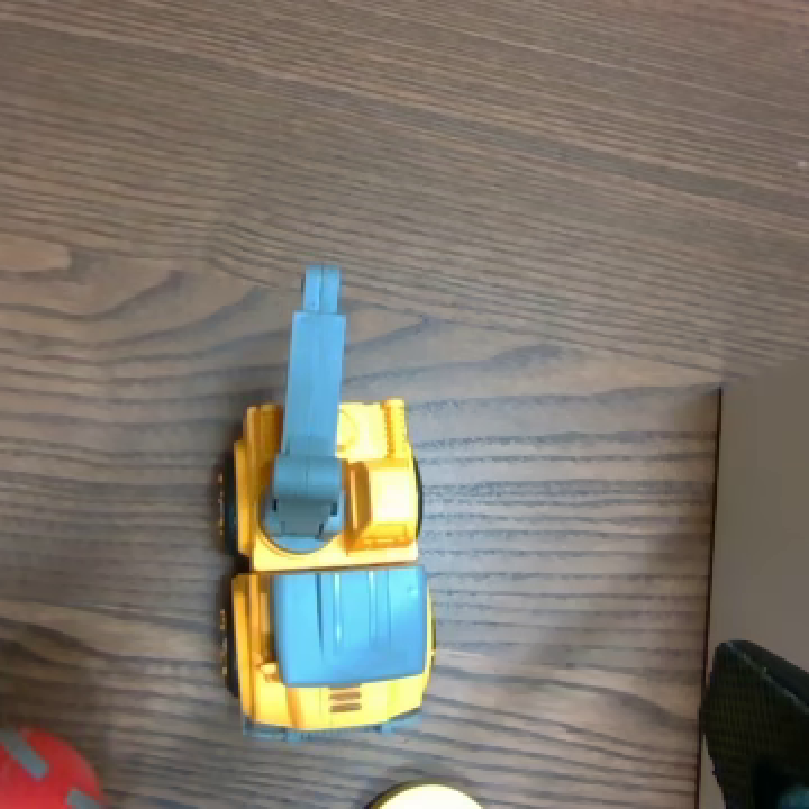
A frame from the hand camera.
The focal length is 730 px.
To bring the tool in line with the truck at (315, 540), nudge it left.
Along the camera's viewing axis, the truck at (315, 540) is 197mm out.
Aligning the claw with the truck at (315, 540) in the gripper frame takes 10mm to the left and 47mm down.
